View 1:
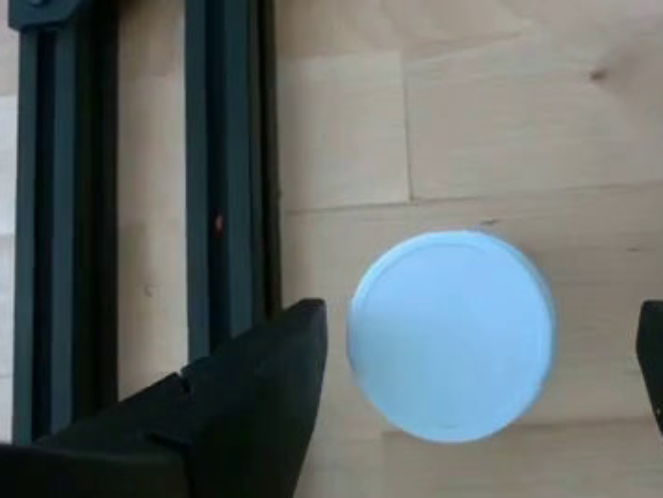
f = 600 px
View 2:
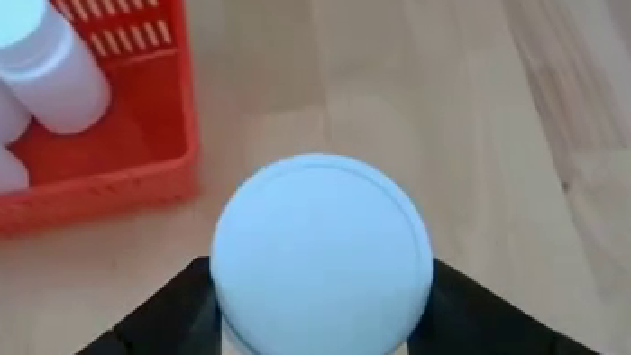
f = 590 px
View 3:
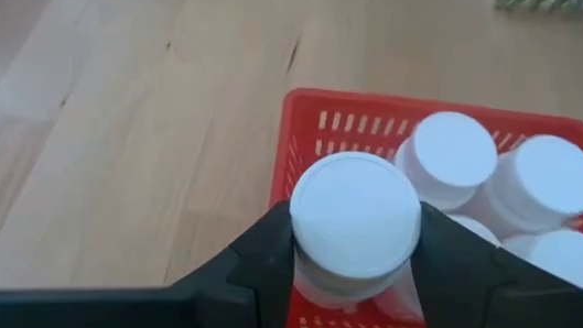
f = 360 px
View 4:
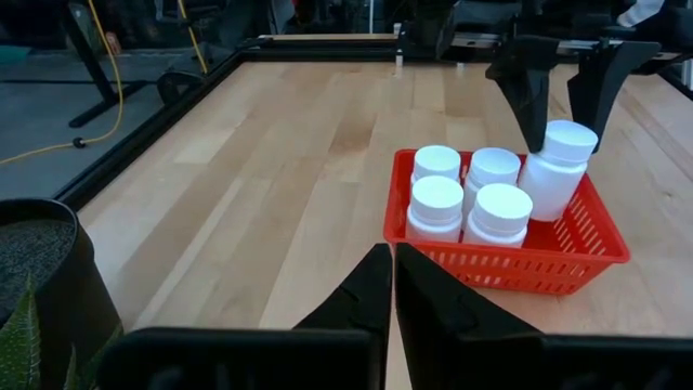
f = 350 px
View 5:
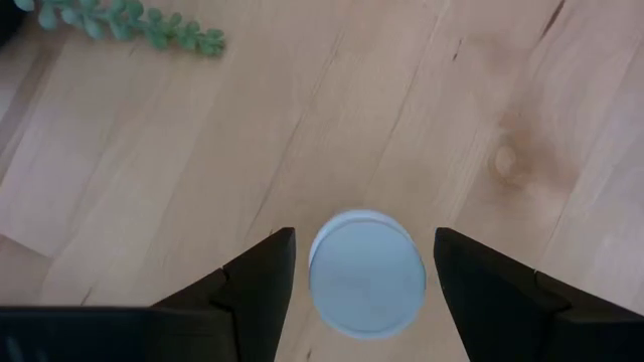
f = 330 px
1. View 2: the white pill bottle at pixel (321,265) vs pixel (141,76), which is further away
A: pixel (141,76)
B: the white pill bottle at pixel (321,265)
A
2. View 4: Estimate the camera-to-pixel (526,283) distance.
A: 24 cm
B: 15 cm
A
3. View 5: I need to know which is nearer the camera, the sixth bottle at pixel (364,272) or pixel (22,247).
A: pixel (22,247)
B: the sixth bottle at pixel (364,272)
B
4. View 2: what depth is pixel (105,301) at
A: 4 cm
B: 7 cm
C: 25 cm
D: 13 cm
C
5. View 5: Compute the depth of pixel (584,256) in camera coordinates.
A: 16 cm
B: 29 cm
A
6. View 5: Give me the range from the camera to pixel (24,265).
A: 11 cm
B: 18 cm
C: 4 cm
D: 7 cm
B
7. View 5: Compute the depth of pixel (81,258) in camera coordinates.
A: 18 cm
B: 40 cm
A
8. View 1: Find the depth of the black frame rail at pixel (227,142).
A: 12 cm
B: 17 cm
B
